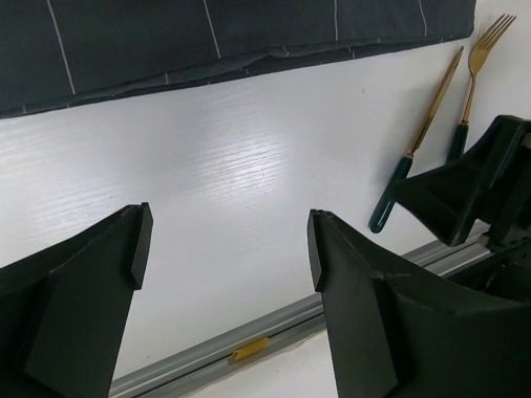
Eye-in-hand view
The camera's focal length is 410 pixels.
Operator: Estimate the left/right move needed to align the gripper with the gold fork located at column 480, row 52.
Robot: 23.6cm right to line up with the gold fork located at column 480, row 52.
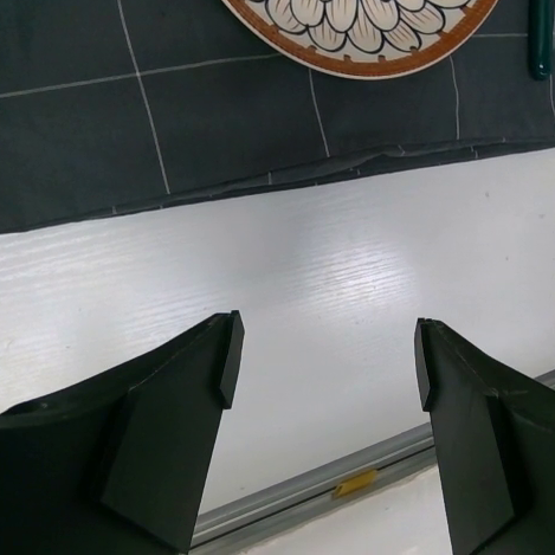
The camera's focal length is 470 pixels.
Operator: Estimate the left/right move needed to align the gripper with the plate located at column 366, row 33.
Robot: 1.7cm right to line up with the plate located at column 366, row 33.
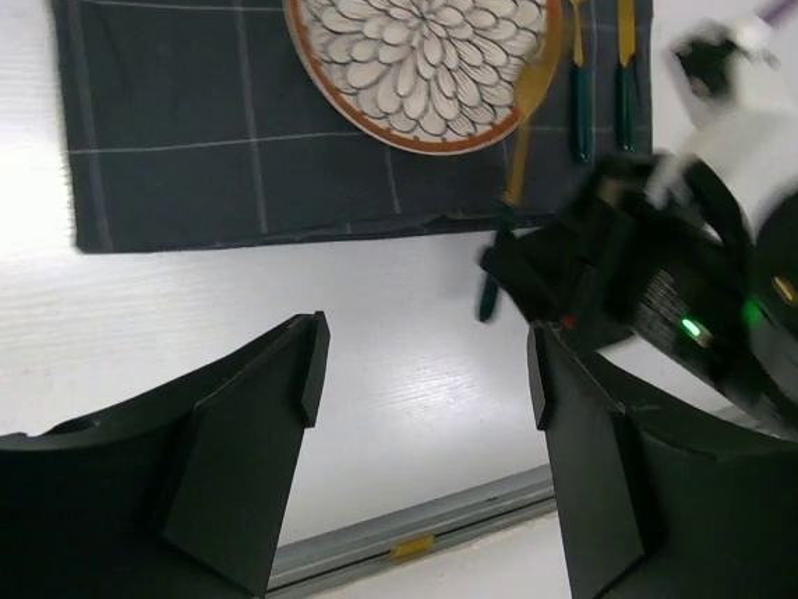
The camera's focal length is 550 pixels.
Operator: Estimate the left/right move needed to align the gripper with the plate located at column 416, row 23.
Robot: 1.9cm left to line up with the plate located at column 416, row 23.
